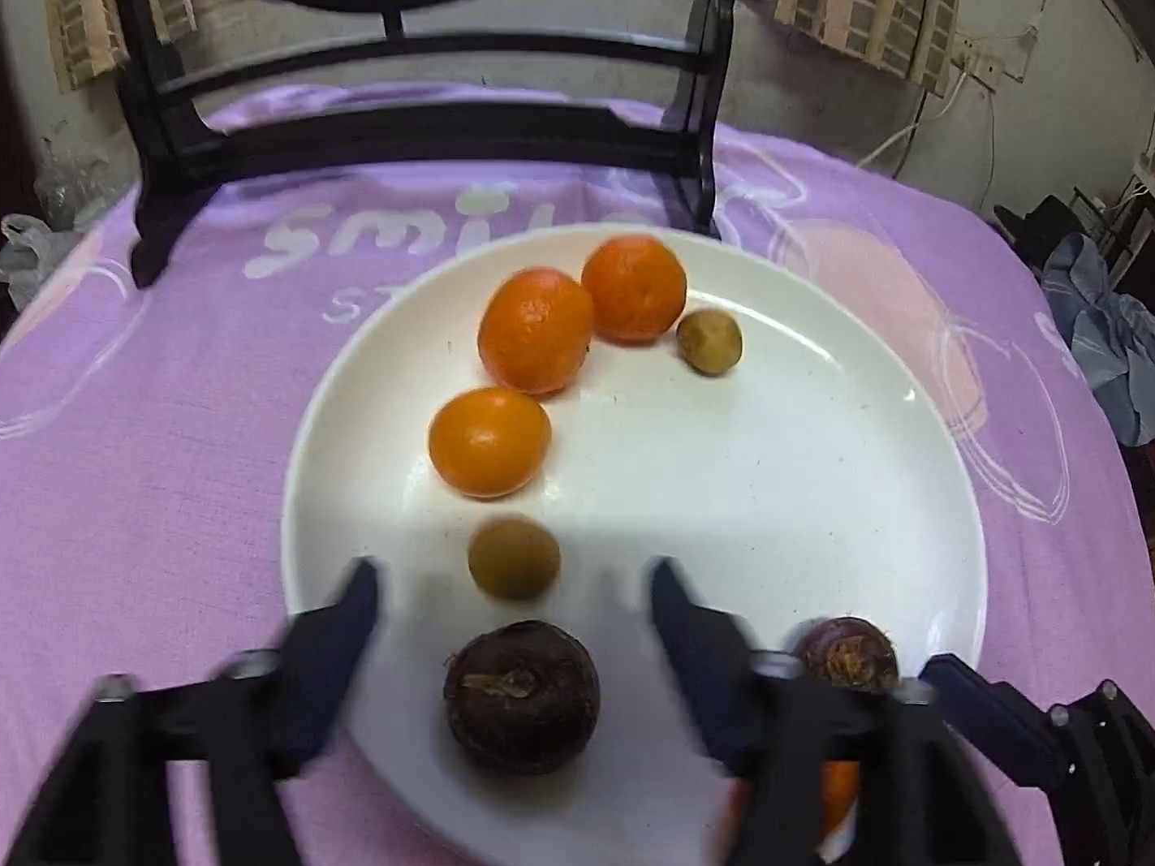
Q1. What's the actual width across the oval orange fruit near <490, 437>?
A1. 0.036 meters

Q2. So how far away from us is the oval white glazed plate near <806, 484> in this picture?
A2. 0.173 meters

Q3. Please compute the straight-line distance between the oval orange fruit near <490, 437> and the lilac cloth near <98, 529>.
A3. 0.172 meters

